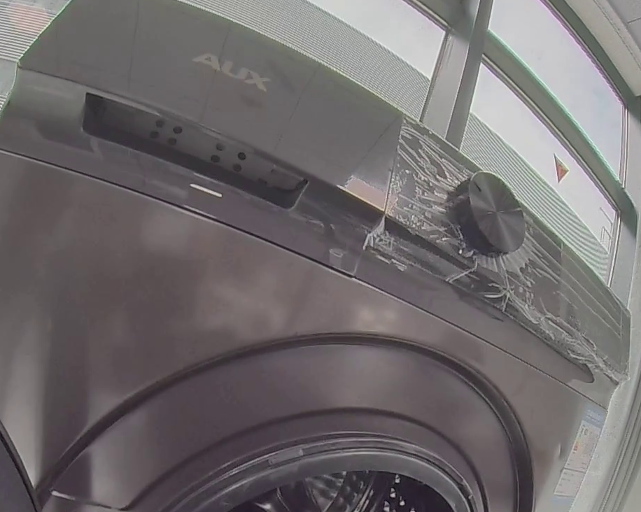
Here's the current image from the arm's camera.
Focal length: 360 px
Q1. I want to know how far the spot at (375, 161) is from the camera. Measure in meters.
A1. Roughly 0.220 meters.

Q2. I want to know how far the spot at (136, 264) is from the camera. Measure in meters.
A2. Roughly 0.170 meters.

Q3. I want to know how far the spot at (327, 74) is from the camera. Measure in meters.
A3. Roughly 0.223 meters.

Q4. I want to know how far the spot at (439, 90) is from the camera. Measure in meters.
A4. Roughly 1.268 meters.

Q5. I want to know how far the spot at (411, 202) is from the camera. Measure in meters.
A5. Roughly 0.224 meters.

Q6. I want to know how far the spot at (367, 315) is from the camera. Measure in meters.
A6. Roughly 0.214 meters.

